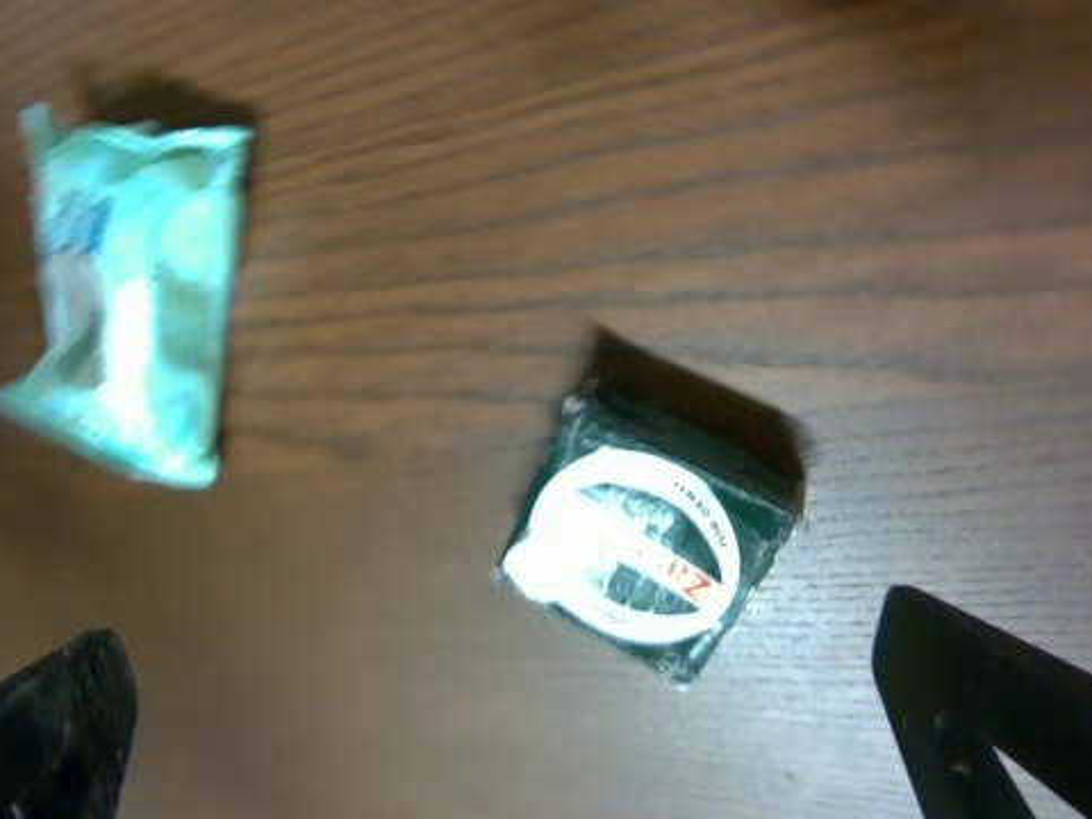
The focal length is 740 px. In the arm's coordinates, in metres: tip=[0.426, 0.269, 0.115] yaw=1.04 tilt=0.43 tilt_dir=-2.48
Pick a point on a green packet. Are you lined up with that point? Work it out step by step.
Green packet: at (658, 519)
Going straight down, the gripper lands at: (642, 445)
Gap right in the image: about 0.006 m
Gap up in the image: about -0.020 m
Image right, in the arm's axes = (cos(yaw), sin(yaw)) = (cos(1.04), sin(1.04)) = (0.506, 0.862)
Image up, in the arm's axes = (-sin(yaw), cos(yaw)) = (-0.862, 0.506)
Move = gap right * image right + gap up * image up = 0.006 * (0.506, 0.862) + (-0.020) * (-0.862, 0.506) = (0.020, -0.005) m
New position = tip + move = (0.426, 0.269) + (0.020, -0.005) = (0.446, 0.264) m
Length of the move = sqrt(0.020^2 + (-0.005)^2) = 0.021 m
Lined up (within 0.02 m)? 0.021 >= 0.02, so no
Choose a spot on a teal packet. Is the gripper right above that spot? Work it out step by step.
Teal packet: at (137, 189)
Going straight down, the gripper lands at: (642, 445)
Gap right in the image: about -0.144 m
Gap up in the image: about 0.062 m
Image right, in the arm's axes = (cos(yaw), sin(yaw)) = (cos(1.04), sin(1.04)) = (0.506, 0.862)
Image up, in the arm's axes = (-sin(yaw), cos(yaw)) = (-0.862, 0.506)
Move = gap right * image right + gap up * image up = -0.144 * (0.506, 0.862) + 0.062 * (-0.862, 0.506) = (-0.126, -0.093) m
New position = tip + move = (0.426, 0.269) + (-0.126, -0.093) = (0.300, 0.176) m
Length of the move = sqrt((-0.126)^2 + (-0.093)^2) = 0.157 m
Lined up (within 0.02 m)? 0.157 >= 0.02, so no
